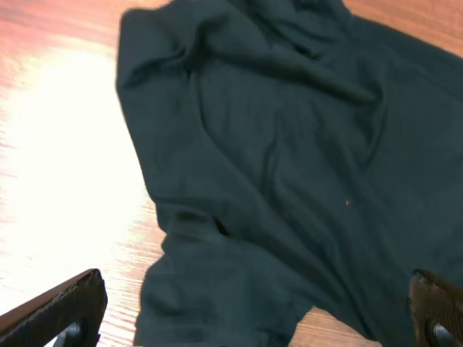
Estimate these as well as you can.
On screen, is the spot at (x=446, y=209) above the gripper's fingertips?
yes
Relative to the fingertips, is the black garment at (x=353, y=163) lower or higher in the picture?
higher
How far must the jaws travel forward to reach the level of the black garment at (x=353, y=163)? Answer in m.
0.251m
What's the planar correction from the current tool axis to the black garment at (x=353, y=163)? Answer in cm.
right by 10.6cm, then down by 7.2cm
